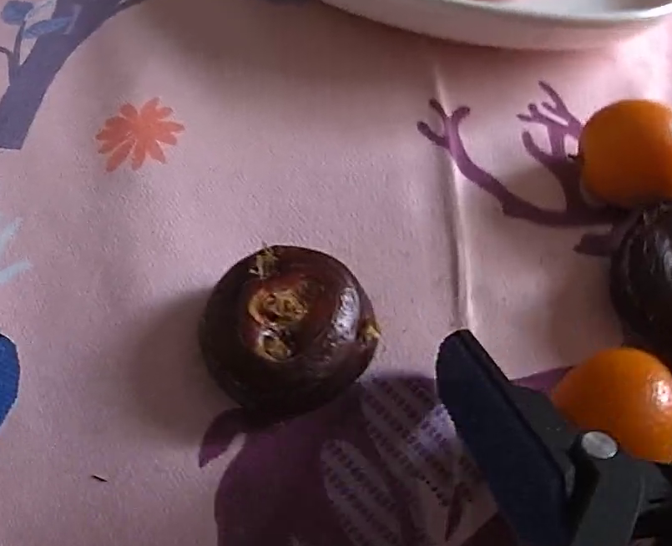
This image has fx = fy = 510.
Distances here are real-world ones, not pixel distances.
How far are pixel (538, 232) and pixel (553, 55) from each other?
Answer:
9.2 cm
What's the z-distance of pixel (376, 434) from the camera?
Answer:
12.0 cm
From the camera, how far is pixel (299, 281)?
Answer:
11.3 cm
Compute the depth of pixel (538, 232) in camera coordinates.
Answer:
14.8 cm
